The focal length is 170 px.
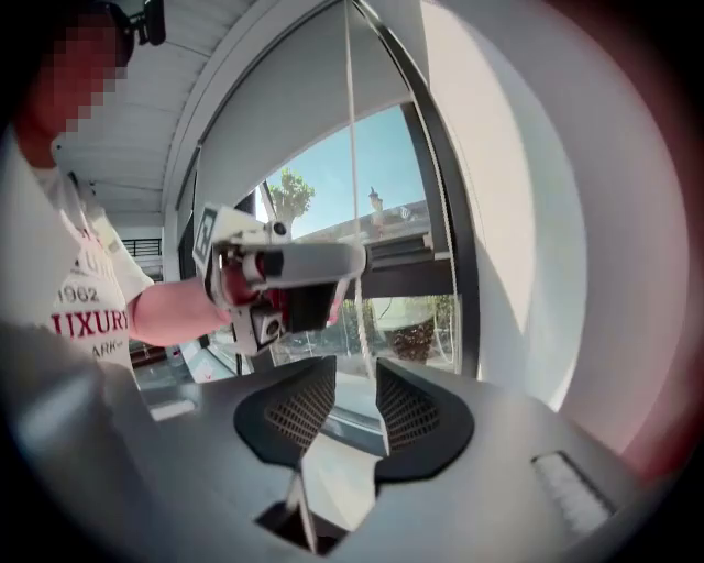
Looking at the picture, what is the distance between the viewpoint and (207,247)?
11.8 centimetres

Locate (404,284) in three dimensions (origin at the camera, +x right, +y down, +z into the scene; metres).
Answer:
(0.102, 0.014, 0.356)

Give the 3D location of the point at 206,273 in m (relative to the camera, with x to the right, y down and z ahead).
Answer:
(-0.138, -0.004, 0.120)

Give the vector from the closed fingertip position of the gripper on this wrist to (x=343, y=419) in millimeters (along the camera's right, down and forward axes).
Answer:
(-58, 606, 527)

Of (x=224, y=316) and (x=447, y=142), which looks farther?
(x=447, y=142)

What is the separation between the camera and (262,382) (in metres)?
0.061

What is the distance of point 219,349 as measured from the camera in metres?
1.449

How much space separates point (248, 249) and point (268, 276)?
0.101 ft

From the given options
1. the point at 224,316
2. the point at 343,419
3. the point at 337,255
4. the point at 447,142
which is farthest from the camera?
the point at 343,419

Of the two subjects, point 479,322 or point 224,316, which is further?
point 479,322

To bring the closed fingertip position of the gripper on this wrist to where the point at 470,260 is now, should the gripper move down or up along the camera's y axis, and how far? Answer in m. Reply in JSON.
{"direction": "up", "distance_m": 0.085}

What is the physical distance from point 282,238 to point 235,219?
5.6 cm

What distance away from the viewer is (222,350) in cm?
141.6

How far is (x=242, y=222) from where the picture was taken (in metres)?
0.135

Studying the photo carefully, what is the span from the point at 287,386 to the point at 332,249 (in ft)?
0.270

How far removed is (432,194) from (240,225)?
0.329 meters

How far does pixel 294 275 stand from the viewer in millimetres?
110

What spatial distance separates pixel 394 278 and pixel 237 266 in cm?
30.2

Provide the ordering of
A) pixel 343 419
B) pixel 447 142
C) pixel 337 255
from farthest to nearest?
pixel 343 419 → pixel 447 142 → pixel 337 255

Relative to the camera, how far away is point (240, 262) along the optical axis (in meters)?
0.129

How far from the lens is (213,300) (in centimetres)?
12.3

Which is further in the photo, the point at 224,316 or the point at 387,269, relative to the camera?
the point at 387,269

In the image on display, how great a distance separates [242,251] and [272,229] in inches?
2.22

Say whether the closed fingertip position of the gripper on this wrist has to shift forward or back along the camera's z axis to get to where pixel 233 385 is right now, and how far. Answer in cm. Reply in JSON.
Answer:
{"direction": "back", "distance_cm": 5.3}

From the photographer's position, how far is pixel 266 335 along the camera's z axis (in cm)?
14.8

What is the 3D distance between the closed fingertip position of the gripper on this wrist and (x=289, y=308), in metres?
0.098

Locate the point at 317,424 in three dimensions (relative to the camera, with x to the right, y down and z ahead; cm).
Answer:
(-2.6, 9.5, 8.5)
